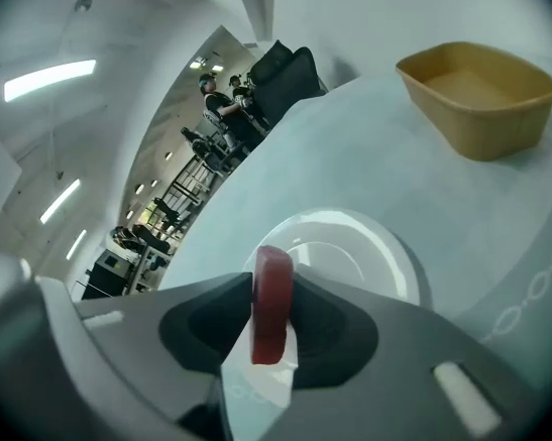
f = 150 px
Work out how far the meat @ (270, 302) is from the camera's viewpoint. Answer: 8.2 centimetres.
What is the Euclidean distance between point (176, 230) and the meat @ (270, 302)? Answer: 433.6 centimetres.
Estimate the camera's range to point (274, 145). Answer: 34.8 centimetres.
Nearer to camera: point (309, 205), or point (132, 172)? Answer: Point (309, 205).
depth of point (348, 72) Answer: 65.2 centimetres.
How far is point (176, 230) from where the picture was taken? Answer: 355.5 centimetres.
